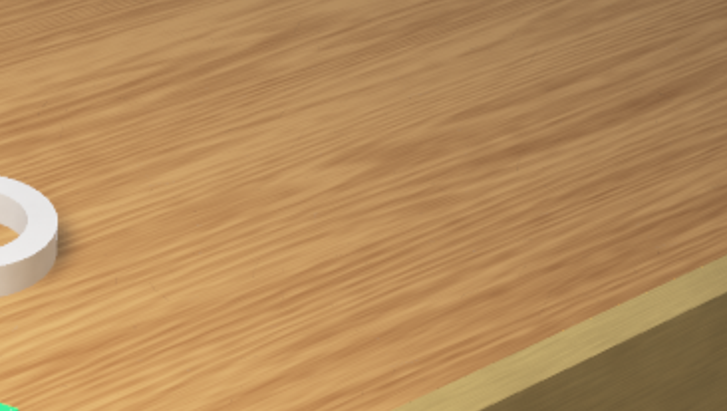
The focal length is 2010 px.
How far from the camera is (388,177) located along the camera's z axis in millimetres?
1438

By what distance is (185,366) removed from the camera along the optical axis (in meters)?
1.222

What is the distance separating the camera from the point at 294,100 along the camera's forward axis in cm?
151.9

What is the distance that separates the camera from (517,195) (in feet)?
4.716

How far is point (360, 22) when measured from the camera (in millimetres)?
1641

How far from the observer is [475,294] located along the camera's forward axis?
1325mm

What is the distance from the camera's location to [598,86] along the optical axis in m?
1.591
